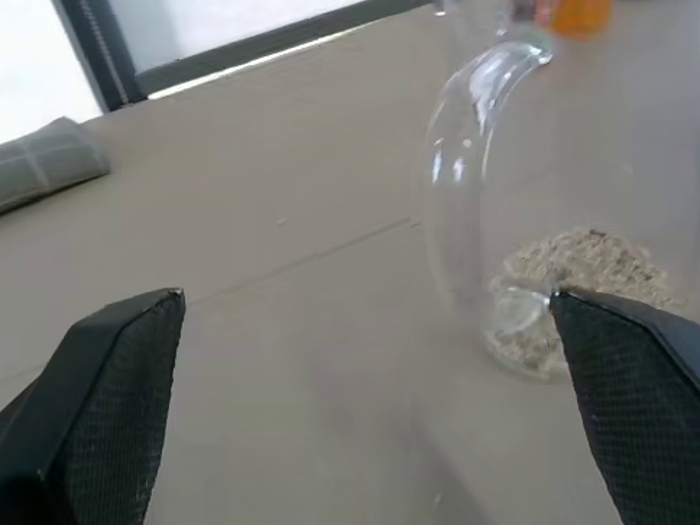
distance camera to pixel (67, 5) (cm) = 63.9
distance camera to pixel (307, 356) (cm) = 18.5
distance camera to pixel (369, 266) (cm) = 22.1
distance camera to pixel (32, 2) (cm) = 63.7
distance camera to pixel (343, 19) (cm) = 72.8
distance camera to pixel (548, 383) (cm) = 15.6
pixel (696, 308) depth value (cm) = 16.6
distance between pixel (548, 383) and pixel (67, 5) (cm) = 69.6
